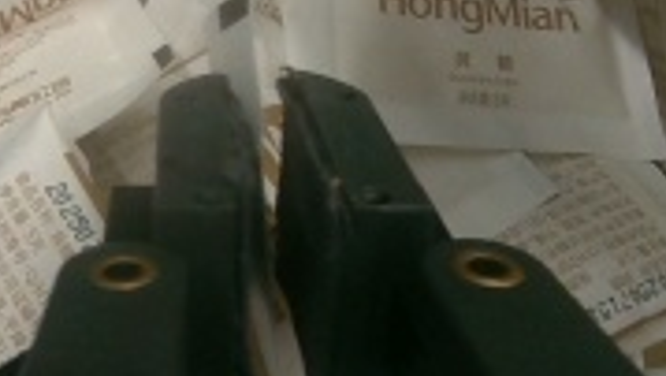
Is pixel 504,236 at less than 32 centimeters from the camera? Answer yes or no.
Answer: Yes.
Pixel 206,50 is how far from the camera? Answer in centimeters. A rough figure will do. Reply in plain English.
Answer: It's 13 centimeters away.
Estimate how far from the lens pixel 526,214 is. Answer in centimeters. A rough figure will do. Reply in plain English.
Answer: About 14 centimeters from the camera.
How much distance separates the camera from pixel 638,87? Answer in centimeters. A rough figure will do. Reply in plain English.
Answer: About 15 centimeters.
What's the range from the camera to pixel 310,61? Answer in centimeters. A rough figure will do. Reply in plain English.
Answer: The depth is 13 centimeters.
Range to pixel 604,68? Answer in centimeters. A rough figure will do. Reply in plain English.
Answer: Somewhere near 15 centimeters.
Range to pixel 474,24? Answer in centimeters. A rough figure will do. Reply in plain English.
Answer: 14 centimeters from the camera.
